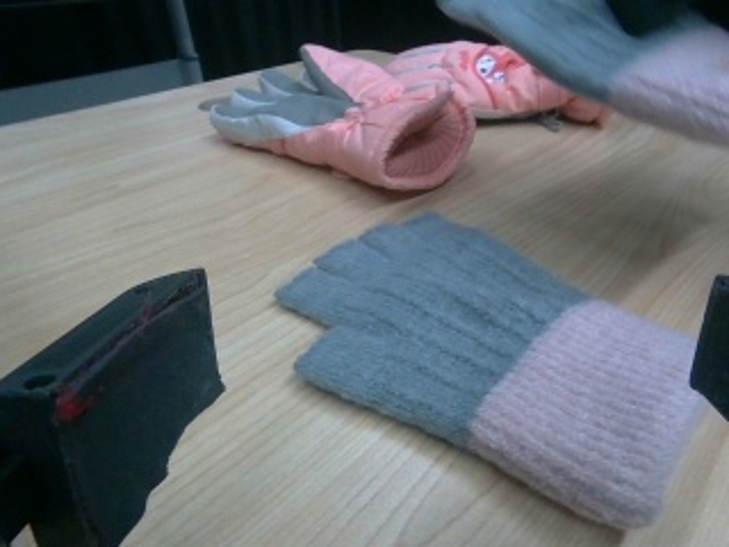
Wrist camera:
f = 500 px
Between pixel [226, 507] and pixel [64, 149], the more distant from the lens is pixel [64, 149].
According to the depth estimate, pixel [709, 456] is 0.141 m from the camera.
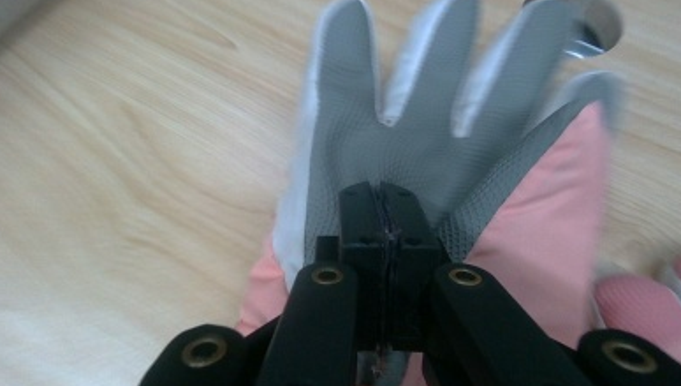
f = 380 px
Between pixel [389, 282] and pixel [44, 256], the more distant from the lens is pixel [44, 256].
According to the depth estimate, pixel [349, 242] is 0.078 m from the camera.
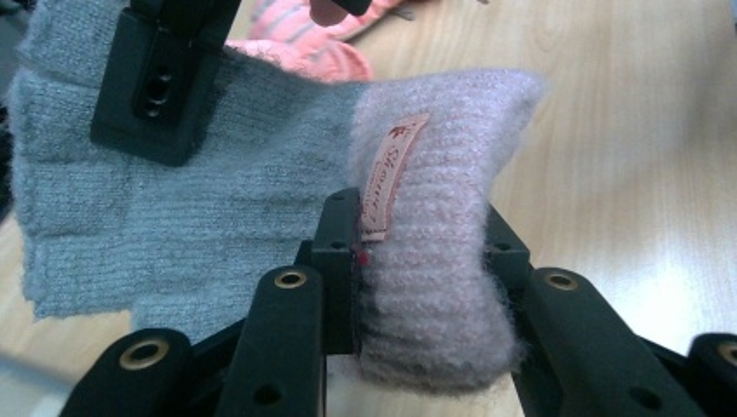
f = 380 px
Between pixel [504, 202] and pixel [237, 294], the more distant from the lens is pixel [504, 202].
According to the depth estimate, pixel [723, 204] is 0.217 m from the camera.
